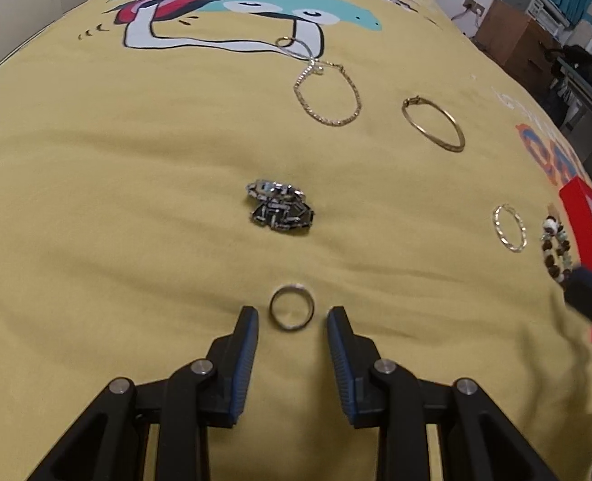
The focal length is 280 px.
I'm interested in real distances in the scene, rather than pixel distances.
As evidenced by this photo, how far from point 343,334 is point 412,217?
0.09m

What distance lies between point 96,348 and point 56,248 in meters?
0.06

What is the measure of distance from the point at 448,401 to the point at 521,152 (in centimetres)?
32.4

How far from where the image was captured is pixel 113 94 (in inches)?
6.48

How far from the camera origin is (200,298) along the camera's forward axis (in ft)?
0.37

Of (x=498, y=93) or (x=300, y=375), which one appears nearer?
(x=300, y=375)

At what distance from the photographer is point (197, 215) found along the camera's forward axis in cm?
13.1

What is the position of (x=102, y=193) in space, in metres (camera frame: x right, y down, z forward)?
(-0.107, -0.026, 0.126)

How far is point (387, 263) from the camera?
0.14m

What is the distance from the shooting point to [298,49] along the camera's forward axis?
231 mm

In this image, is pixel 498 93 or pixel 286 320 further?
pixel 498 93

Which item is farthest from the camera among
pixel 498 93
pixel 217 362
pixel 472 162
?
pixel 498 93

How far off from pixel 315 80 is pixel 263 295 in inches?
7.05

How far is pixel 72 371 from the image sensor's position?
0.277 feet

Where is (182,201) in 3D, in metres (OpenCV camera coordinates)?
(-0.058, -0.020, 0.133)

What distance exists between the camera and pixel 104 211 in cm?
12.2

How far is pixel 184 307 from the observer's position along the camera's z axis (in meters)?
0.11
